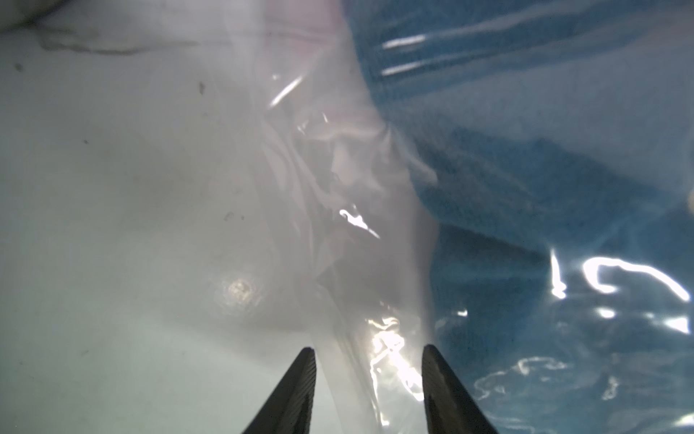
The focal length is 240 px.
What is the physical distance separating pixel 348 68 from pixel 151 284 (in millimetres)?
103

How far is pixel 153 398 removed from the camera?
99mm

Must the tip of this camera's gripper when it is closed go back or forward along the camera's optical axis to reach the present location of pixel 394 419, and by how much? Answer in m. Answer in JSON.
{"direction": "forward", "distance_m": 0.022}

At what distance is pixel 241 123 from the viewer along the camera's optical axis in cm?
8.5

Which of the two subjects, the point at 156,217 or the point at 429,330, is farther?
the point at 429,330

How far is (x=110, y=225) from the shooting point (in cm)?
8.6

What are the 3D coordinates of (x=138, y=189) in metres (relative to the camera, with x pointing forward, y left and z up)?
(0.085, 0.076, 0.009)

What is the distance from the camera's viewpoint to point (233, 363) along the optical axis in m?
0.101

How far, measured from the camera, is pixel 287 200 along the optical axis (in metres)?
0.093

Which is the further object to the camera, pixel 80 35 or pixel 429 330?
pixel 429 330

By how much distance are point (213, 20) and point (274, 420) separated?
111mm

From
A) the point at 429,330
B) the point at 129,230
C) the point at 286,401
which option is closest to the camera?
the point at 286,401

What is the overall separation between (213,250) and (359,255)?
5.6cm

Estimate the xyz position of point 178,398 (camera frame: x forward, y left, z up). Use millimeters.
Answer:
(100, 73, -70)

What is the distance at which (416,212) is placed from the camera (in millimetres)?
100

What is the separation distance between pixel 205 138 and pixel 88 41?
0.041 meters

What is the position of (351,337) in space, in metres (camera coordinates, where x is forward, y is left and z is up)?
(0.107, 0.002, -0.050)

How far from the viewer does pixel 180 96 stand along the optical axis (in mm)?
81

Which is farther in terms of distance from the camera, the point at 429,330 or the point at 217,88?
the point at 429,330

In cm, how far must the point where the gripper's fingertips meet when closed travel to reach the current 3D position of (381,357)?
2.1

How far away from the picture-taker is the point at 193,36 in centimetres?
7.8

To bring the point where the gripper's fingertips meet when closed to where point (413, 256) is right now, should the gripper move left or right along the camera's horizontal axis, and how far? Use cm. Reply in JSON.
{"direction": "right", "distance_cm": 2.5}

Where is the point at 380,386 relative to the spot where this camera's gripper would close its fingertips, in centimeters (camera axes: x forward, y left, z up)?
(1.8, -1.1, -2.3)

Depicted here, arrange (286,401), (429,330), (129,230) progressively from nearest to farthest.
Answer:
(286,401)
(129,230)
(429,330)

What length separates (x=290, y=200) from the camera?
93mm

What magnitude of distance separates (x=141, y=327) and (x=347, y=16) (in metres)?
0.130

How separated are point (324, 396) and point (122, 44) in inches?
5.66
